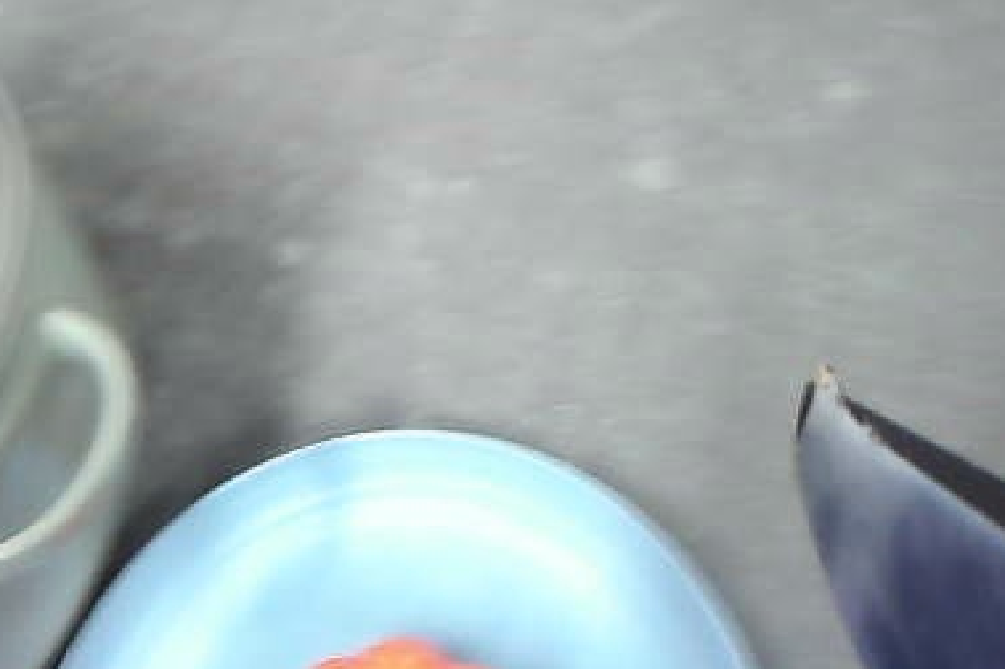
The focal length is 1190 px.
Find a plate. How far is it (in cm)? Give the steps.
Position in the image: (478, 545)
Endpoints: (83, 626), (735, 626)
Size in the image = 735 − 83 = 652 px
Physical size ≈ 18.6 cm
Depth = focal length × physical size / size in the image = 1190 × 18.6 / 652 = 33.9 cm
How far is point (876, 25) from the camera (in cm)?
50.6
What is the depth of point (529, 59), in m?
0.513
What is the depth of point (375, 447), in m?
0.378
